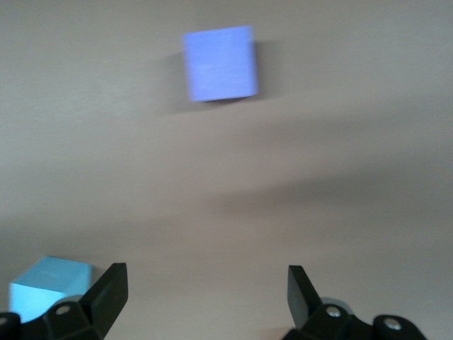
(1) How far left or right of the fingertips is the blue block seen at (219, 56)? Report lengths in cm. Just the number. Positive means right.
Solution: +0.4
(2) Does the TCP fall short of the blue block seen at (219, 56) after 20 cm along its heading?
Solution: No
